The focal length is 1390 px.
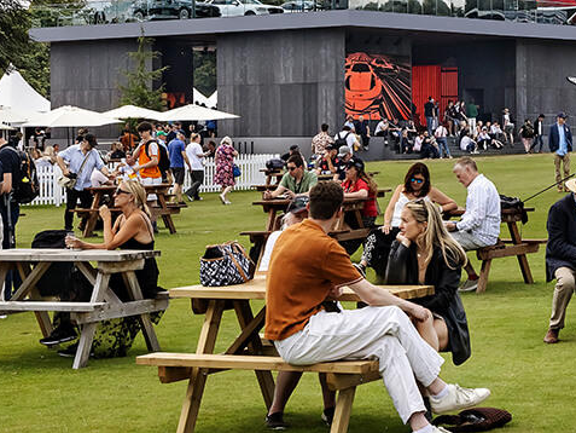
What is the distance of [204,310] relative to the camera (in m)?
8.40

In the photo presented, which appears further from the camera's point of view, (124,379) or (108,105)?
(108,105)

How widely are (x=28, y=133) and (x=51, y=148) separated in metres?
21.2

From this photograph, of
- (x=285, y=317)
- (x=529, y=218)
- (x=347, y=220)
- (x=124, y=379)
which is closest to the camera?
(x=285, y=317)

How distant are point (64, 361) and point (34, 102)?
85.4 feet

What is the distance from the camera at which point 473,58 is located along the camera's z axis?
2196 inches

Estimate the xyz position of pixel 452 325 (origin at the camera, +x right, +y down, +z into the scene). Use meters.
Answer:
(1.01, 0.67, 8.53)

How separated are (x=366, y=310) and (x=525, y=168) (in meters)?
32.4

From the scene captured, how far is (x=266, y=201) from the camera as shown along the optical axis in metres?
18.2

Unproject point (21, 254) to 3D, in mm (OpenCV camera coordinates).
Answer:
(-2031, 283, 10847)

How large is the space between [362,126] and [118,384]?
39606 millimetres

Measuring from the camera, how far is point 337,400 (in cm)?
756

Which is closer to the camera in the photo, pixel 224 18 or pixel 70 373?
pixel 70 373

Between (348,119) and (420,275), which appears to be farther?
(348,119)

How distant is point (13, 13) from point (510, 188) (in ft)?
82.6

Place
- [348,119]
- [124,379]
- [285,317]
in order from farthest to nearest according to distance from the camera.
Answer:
1. [348,119]
2. [124,379]
3. [285,317]

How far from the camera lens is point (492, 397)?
8.74 meters

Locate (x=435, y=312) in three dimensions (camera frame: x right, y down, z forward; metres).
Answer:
(0.91, 0.59, 8.60)

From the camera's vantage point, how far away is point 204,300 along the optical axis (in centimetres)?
838

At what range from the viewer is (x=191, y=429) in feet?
26.2

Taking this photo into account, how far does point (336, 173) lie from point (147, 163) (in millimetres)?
6972

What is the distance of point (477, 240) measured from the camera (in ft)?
45.4

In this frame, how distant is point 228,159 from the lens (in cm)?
3339
